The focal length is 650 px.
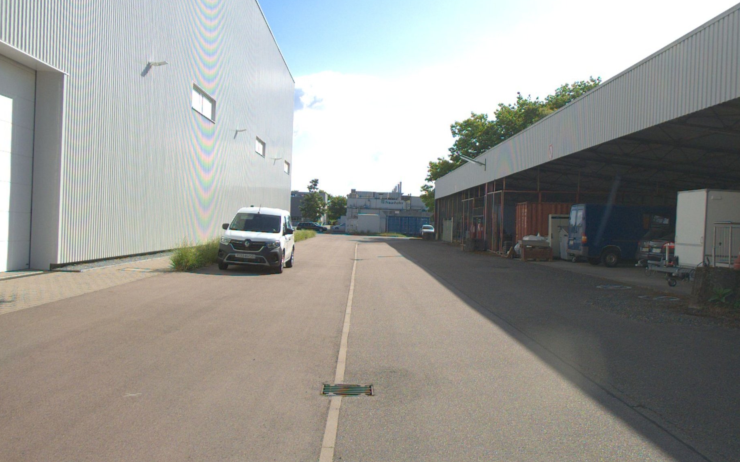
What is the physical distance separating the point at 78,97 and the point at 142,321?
881 centimetres

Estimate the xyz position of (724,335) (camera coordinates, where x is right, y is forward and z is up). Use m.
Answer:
(4.93, 9.02, -1.39)

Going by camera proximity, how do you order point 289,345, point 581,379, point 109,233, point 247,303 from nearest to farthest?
point 581,379, point 289,345, point 247,303, point 109,233

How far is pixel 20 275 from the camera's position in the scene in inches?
556

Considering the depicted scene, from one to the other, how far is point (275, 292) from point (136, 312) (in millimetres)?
4146

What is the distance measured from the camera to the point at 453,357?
25.1ft

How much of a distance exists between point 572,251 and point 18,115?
19505mm

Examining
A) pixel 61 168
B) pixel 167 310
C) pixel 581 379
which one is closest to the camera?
pixel 581 379

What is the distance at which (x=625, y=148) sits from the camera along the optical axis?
31005mm

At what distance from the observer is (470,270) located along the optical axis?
22.0 m

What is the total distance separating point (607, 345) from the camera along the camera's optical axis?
8.25 meters

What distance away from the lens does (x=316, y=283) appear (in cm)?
1645

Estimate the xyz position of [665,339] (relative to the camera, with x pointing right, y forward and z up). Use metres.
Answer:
(3.99, 8.77, -1.40)

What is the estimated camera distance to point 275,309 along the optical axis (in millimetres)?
11459

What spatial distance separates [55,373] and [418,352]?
13.2 feet

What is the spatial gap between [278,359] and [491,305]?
602 cm

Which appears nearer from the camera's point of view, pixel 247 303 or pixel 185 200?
pixel 247 303

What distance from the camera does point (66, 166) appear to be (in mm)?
15496

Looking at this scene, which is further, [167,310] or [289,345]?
[167,310]

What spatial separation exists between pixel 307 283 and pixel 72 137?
656 cm

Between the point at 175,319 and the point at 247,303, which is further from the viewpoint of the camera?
the point at 247,303

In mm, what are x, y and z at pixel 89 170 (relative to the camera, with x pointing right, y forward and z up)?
(-7176, 16797, 1471)

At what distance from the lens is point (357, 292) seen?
1497cm
